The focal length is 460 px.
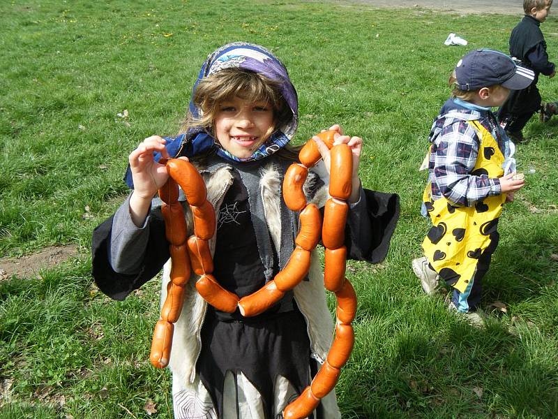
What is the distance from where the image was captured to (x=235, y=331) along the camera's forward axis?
5.52 ft

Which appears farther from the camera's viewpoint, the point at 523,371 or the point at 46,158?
the point at 46,158

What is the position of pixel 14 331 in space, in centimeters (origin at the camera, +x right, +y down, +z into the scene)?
(-173, 80, 302)

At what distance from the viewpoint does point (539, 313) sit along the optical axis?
3.20 metres

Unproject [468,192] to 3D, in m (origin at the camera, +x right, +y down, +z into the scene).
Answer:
(1.13, -0.10, 2.76)

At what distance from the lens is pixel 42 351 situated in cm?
292

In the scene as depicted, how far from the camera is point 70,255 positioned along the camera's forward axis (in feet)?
12.5

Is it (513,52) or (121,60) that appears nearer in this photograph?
(513,52)

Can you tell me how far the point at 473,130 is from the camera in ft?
9.07

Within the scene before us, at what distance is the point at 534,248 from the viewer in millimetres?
3855

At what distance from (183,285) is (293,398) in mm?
667

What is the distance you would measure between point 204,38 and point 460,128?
1003 centimetres

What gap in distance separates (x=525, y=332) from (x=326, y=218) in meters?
2.38

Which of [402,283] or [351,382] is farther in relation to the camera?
[402,283]

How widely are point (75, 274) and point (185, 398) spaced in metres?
2.13

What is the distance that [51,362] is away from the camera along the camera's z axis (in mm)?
2848

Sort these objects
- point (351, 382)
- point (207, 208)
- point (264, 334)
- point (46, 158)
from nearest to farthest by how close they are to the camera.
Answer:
point (207, 208)
point (264, 334)
point (351, 382)
point (46, 158)

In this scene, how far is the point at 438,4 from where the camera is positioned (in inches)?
867

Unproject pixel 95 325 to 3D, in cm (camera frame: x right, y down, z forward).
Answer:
(-126, 79, 317)

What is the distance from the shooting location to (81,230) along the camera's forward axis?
158 inches

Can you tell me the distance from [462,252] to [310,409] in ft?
6.08

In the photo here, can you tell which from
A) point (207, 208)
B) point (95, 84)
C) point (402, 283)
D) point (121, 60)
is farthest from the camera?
point (121, 60)

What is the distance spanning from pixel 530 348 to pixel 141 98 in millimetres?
6410
